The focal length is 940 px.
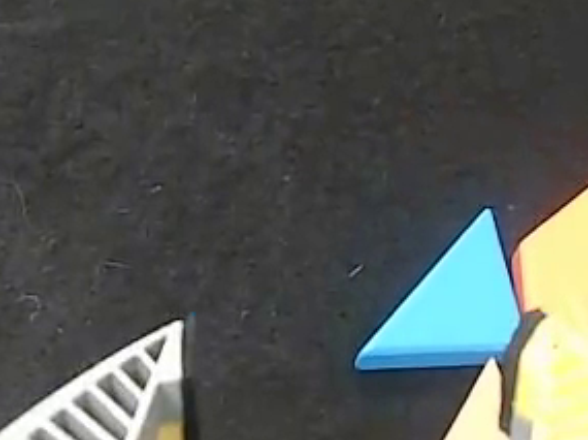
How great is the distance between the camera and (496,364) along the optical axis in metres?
0.188

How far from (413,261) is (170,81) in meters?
0.072

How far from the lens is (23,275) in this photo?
19.3 cm

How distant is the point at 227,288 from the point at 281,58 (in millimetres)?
64

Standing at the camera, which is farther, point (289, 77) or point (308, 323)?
point (289, 77)

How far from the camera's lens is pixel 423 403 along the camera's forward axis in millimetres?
191

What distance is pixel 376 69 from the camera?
233mm

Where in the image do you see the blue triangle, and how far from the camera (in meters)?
[448,308], 0.192 meters

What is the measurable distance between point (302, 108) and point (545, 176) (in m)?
0.059

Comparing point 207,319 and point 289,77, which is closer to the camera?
point 207,319

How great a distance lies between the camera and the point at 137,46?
0.227m

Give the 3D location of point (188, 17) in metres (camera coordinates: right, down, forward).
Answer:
(-0.026, -0.051, 0.234)

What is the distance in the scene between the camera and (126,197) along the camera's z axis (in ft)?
0.675

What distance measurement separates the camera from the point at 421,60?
0.775ft

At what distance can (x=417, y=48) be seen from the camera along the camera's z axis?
0.781 feet

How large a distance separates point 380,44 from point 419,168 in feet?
0.122

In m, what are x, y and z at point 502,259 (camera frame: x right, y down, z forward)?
(0.043, 0.008, 0.200)

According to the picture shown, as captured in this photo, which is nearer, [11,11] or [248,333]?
[248,333]
